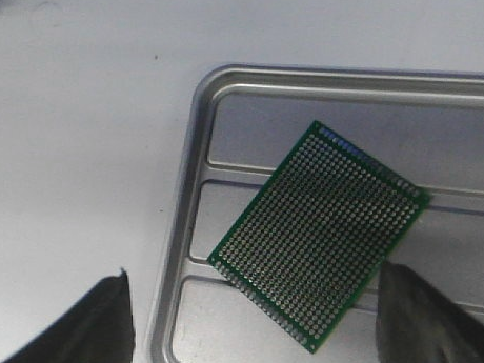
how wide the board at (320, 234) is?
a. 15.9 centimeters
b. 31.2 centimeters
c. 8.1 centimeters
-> c
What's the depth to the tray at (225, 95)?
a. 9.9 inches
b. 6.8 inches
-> a
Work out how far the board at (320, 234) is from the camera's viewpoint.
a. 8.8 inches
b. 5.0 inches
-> a
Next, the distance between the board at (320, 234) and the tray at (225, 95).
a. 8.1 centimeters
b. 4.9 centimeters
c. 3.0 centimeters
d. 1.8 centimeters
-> a
